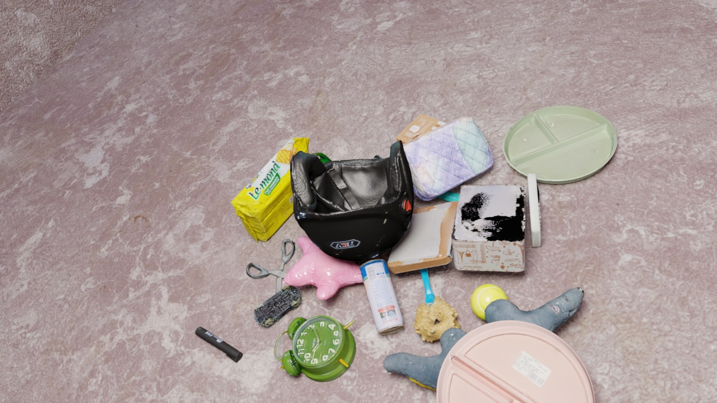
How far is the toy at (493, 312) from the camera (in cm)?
83.6
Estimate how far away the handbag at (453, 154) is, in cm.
110.6
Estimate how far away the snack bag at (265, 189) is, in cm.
120.3
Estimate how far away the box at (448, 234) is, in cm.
99.8
